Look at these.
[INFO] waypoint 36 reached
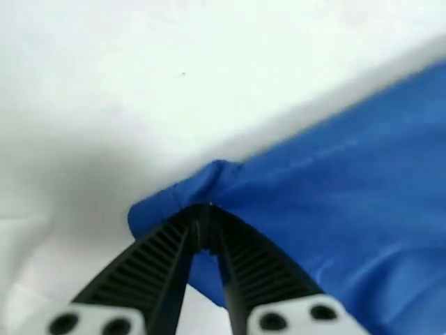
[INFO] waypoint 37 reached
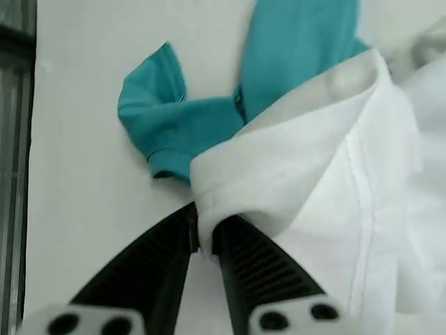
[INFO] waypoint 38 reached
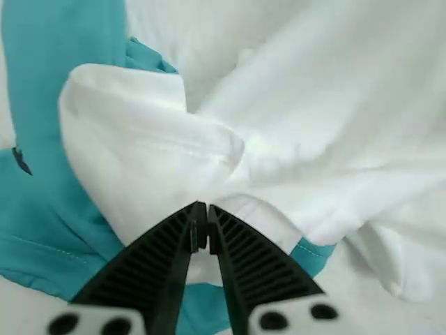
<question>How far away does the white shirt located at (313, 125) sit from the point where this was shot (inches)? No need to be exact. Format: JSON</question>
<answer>{"value_in": 6}</answer>
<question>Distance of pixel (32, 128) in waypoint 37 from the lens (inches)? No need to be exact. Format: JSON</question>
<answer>{"value_in": 15}</answer>
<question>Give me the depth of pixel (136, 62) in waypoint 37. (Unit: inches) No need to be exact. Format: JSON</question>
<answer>{"value_in": 12}</answer>
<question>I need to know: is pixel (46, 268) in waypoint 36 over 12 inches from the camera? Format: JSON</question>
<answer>{"value": false}</answer>
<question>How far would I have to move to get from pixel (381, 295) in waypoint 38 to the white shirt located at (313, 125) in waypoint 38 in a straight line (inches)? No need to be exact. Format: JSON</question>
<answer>{"value_in": 4}</answer>
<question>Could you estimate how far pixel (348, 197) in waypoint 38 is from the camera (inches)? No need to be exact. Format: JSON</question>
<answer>{"value_in": 6}</answer>
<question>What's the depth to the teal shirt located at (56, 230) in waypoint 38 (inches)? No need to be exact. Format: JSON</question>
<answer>{"value_in": 7}</answer>
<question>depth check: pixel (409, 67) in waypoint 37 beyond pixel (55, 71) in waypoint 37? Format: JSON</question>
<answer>{"value": false}</answer>
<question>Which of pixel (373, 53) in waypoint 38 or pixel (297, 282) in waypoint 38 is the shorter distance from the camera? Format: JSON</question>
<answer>{"value": "pixel (297, 282) in waypoint 38"}</answer>
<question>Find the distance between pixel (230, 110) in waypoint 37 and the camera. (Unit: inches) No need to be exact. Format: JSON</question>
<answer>{"value_in": 10}</answer>
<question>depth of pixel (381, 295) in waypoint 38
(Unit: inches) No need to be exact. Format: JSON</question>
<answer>{"value_in": 7}</answer>
